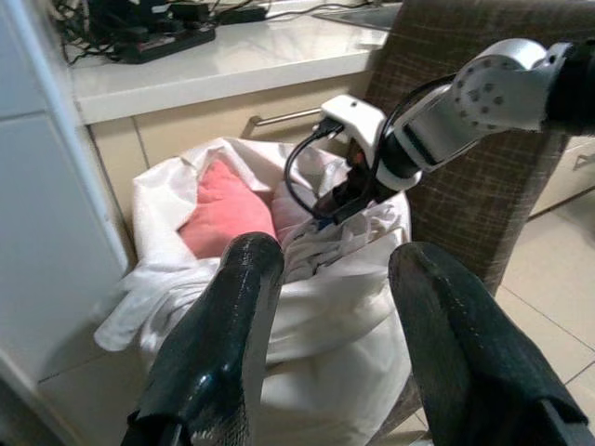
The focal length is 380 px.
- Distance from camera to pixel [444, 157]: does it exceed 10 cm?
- yep
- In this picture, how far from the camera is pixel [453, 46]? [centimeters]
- 58.0 cm
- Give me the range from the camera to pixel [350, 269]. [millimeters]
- 363 mm
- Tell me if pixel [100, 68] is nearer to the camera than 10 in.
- nope
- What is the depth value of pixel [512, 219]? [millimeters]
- 528 mm
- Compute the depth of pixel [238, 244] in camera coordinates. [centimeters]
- 9.3 cm
